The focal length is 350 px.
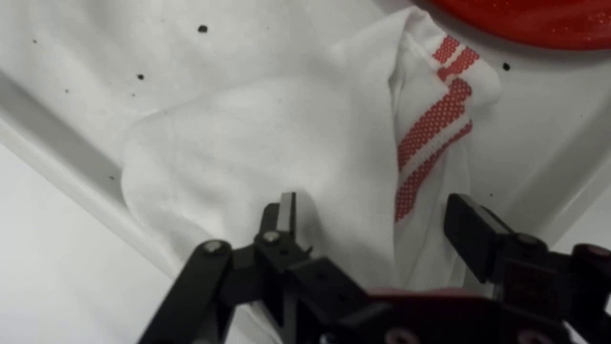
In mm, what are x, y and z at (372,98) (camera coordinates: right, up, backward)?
(28, 32, -150)

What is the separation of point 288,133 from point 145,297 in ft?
0.407

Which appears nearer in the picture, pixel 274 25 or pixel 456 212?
pixel 456 212

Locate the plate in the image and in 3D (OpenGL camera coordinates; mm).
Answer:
[540, 18], at (115, 75, -172)

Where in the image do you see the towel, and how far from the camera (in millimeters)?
(238, 138), 164 millimeters

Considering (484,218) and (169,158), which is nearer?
(484,218)

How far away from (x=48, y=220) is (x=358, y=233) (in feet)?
0.545

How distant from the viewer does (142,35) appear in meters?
0.180

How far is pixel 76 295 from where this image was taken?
0.194 metres

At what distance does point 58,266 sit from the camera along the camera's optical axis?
0.192 m

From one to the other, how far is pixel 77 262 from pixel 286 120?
5.51 inches

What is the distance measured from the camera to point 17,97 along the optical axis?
179mm

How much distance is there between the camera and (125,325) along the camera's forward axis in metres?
0.196

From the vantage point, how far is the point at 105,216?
172 millimetres

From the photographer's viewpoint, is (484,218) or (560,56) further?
(560,56)

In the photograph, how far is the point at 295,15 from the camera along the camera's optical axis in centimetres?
18.2

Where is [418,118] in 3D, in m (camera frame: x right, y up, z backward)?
(0.048, 0.023, -0.150)

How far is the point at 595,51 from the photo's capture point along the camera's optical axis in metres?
0.190

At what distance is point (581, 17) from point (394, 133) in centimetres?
11.9
